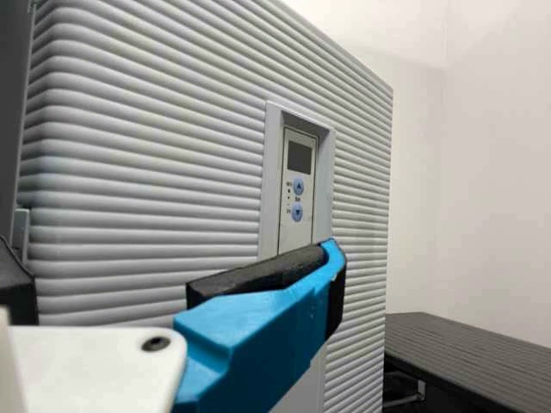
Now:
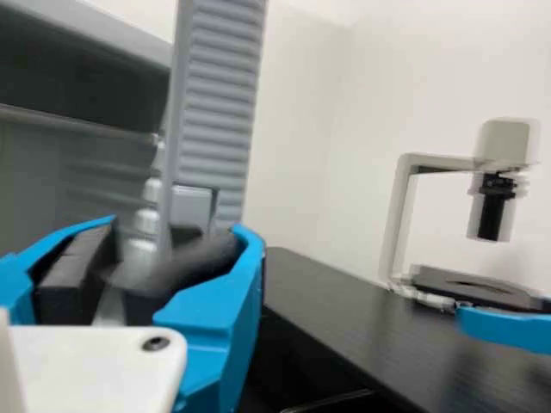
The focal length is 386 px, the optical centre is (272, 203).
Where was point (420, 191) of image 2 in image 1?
out of view
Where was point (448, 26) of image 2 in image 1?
out of view
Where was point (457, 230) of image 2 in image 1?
out of view
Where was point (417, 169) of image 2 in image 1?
out of view
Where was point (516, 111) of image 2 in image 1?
out of view
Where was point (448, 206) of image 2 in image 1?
out of view
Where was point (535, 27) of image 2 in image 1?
out of view
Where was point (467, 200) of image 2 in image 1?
out of view
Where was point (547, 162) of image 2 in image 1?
out of view
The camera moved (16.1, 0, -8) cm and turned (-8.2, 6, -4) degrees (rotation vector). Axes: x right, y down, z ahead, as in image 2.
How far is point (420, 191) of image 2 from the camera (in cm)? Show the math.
Match in image 1: out of view, so can't triangulate
Estimated depth ≈ 91.2 cm
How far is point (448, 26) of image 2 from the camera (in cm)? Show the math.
Match in image 1: out of view, so can't triangulate
Estimated depth ≈ 86.5 cm
